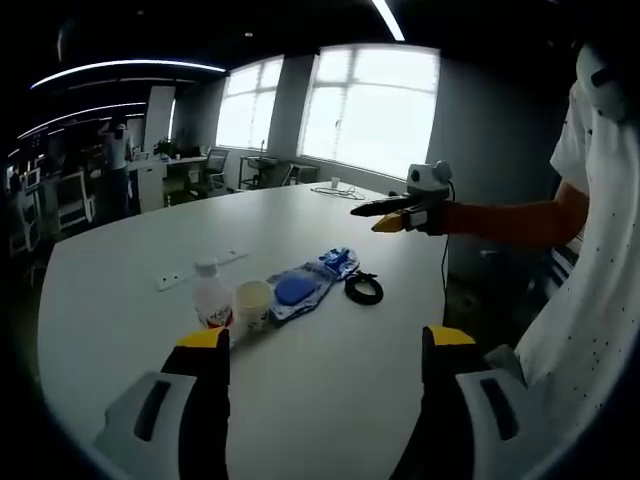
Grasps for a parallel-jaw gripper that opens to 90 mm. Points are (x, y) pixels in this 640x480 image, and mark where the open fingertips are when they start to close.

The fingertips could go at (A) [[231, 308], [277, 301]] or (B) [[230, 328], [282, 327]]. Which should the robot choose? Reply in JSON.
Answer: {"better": "A", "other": "misses"}

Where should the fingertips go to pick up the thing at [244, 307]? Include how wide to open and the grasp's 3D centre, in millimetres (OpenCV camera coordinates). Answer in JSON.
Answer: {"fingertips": [[231, 304], [278, 303]], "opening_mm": 88, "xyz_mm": [-130, 122, 355]}

